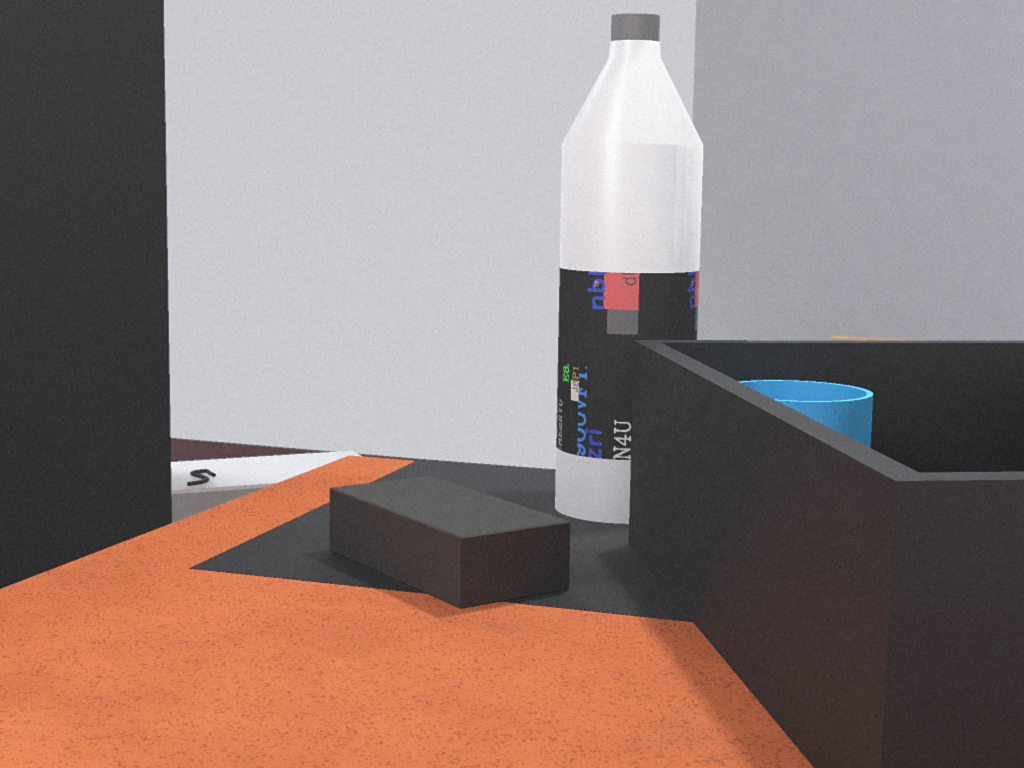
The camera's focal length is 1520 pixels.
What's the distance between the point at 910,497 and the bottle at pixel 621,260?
Roughly 45.6 centimeters
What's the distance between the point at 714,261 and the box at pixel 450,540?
Roughly 512.3 centimeters
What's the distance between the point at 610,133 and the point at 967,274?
Roughly 381.4 centimeters
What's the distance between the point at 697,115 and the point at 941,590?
Roughly 550.9 centimeters
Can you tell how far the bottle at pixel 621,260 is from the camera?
Roughly 91.6 centimeters
